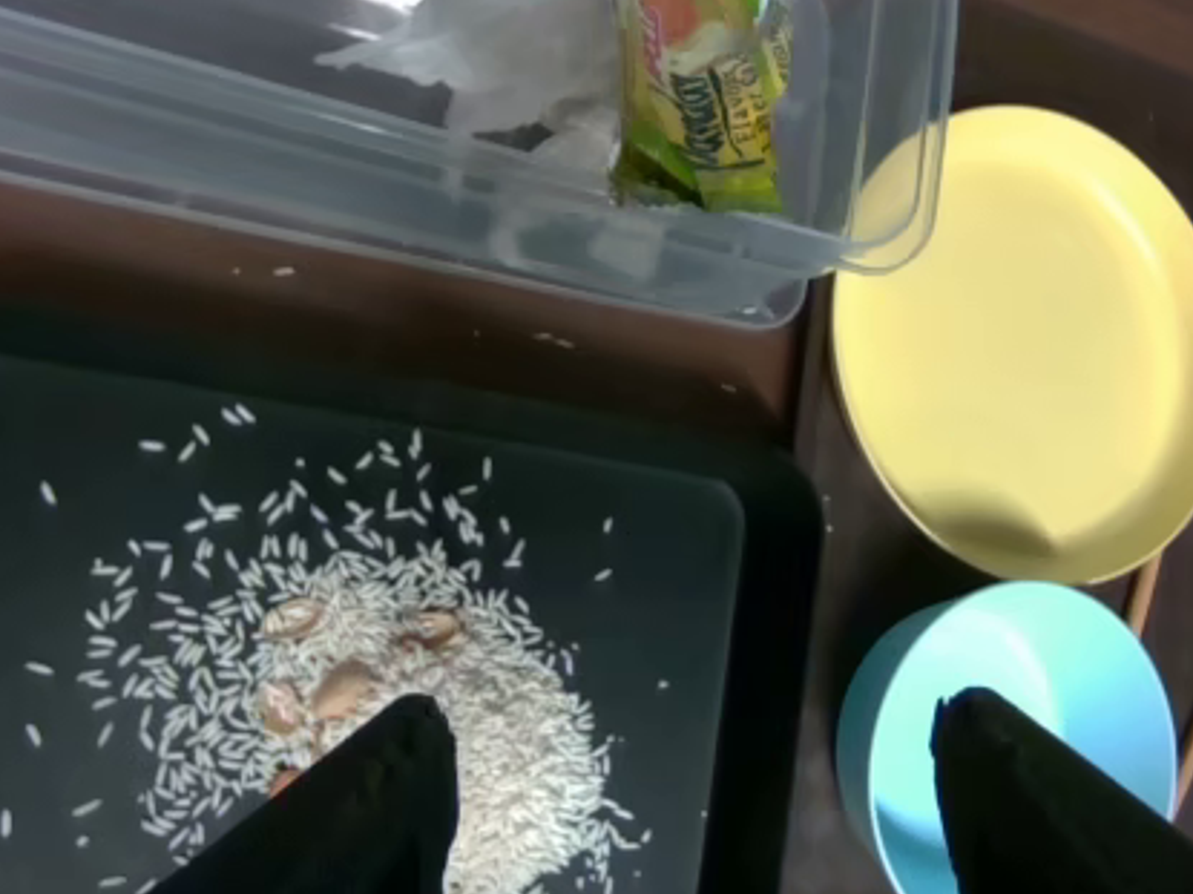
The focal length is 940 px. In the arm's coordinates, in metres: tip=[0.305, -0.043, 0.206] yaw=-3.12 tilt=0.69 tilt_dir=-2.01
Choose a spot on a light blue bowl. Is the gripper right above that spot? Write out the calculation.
Light blue bowl: pixel (1027, 639)
Where the gripper would land: (449, 610)
Offset right in the image ≈ 0.200 m
Offset up in the image ≈ -0.011 m
Image right, in the arm's axes = (cos(yaw), sin(yaw)) = (cos(-3.12), sin(-3.12)) = (-1.000, -0.022)
Image up, in the arm's axes = (-sin(yaw), cos(yaw)) = (0.022, -1.000)
Move = offset right · image right + offset up · image up = 0.200 · (-1.000, -0.022) + (-0.011) · (0.022, -1.000) = (-0.200, 0.007) m
Target = tip + move = (0.305, -0.043) + (-0.200, 0.007) = (0.105, -0.036) m
Distance to move = √((-0.200)² + 0.007²) = 0.200 m
Lined up (within 0.02 m)? 0.200 ≥ 0.02, so no
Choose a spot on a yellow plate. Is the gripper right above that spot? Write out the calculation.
Yellow plate: pixel (1033, 346)
Where the gripper would land: (449, 610)
Offset right in the image ≈ 0.222 m
Offset up in the image ≈ 0.101 m
Image right, in the arm's axes = (cos(yaw), sin(yaw)) = (cos(-3.12), sin(-3.12)) = (-1.000, -0.022)
Image up, in the arm's axes = (-sin(yaw), cos(yaw)) = (0.022, -1.000)
Move = offset right · image right + offset up · image up = 0.222 · (-1.000, -0.022) + 0.101 · (0.022, -1.000) = (-0.220, -0.106) m
Target = tip + move = (0.305, -0.043) + (-0.220, -0.106) = (0.085, -0.149) m
Distance to move = √((-0.220)² + (-0.106)²) = 0.244 m
Lined up (within 0.02 m)? 0.244 ≥ 0.02, so no
